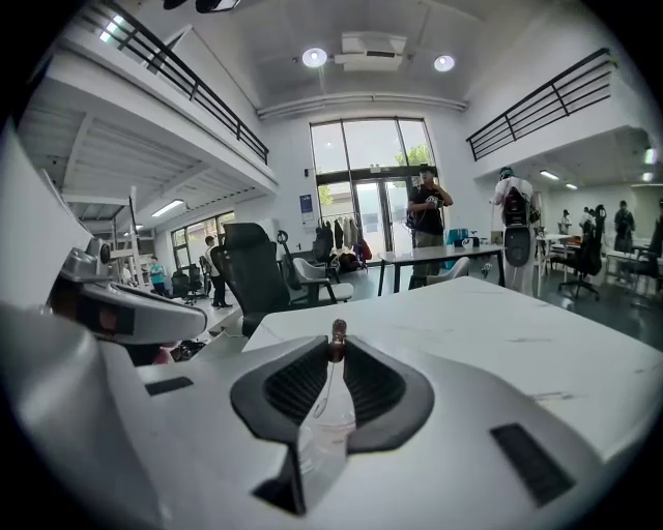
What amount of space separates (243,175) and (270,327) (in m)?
3.063

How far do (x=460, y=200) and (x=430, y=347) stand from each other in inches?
193.49

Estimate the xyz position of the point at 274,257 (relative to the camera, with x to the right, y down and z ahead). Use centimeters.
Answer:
(-49.5, -3.2, 118.8)

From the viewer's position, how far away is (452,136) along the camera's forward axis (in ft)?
10.431

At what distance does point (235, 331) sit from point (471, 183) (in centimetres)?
614.1

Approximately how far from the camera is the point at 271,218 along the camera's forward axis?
3.603 m

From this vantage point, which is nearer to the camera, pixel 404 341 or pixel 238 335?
pixel 404 341

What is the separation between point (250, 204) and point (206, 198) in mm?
1269

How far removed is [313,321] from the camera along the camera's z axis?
0.379 meters

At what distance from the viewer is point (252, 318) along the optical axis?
2.221 ft

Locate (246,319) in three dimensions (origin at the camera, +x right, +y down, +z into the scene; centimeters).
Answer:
(-46.3, 29.8, 70.9)

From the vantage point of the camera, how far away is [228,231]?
2.686 ft

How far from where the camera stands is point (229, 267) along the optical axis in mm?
813

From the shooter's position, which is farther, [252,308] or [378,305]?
[252,308]

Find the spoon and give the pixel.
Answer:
(337, 339)

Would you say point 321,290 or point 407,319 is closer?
point 407,319

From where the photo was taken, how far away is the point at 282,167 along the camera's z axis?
362.3 centimetres

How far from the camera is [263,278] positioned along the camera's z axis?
101.0cm
